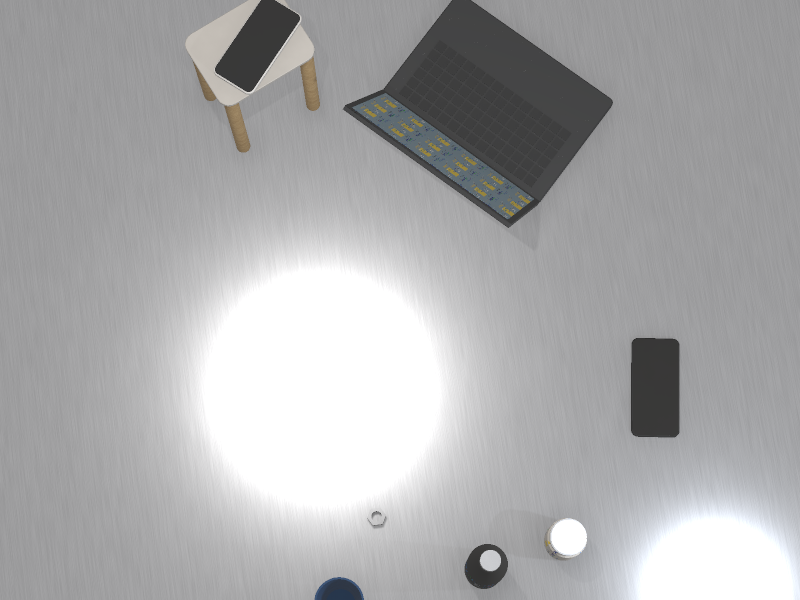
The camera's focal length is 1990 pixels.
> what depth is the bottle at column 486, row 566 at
About 2.85 m
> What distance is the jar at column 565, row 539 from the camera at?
About 2.99 m
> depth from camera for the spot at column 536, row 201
About 3.17 m
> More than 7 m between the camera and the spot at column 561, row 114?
No
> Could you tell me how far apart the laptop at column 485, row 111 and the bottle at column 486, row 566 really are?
About 0.77 m
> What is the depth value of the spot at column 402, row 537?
About 3.09 m
